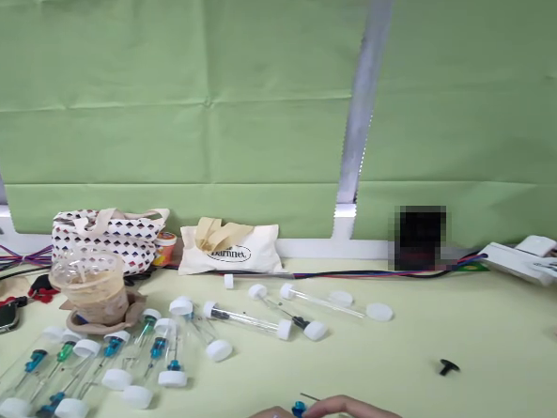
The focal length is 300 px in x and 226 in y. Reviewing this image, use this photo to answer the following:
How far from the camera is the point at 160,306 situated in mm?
463

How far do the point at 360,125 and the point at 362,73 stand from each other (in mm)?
107

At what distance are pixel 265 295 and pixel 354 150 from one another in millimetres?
396

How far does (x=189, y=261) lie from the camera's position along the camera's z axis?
58.0 cm

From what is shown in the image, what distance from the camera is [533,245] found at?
2.026 feet

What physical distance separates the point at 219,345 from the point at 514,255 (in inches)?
21.05

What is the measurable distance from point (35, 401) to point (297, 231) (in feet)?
1.714

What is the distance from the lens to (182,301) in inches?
17.15

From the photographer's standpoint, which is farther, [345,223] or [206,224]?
[345,223]

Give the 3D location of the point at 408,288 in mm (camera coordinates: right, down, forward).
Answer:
(217, 186, 586)

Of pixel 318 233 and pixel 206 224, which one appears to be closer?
pixel 206 224

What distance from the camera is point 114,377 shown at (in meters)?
0.325

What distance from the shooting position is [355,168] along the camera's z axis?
63.6 cm

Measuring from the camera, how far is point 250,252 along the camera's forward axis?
1.910ft

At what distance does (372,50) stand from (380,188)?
292 mm

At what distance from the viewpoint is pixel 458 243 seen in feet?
2.117

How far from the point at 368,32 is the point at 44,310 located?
807 millimetres

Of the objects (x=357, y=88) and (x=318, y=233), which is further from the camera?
(x=318, y=233)

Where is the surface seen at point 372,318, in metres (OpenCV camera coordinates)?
(0.140, 0.227, 0.505)

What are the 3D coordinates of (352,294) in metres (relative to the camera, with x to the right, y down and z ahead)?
(0.121, 0.197, 0.554)

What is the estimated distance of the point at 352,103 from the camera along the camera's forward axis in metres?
0.562
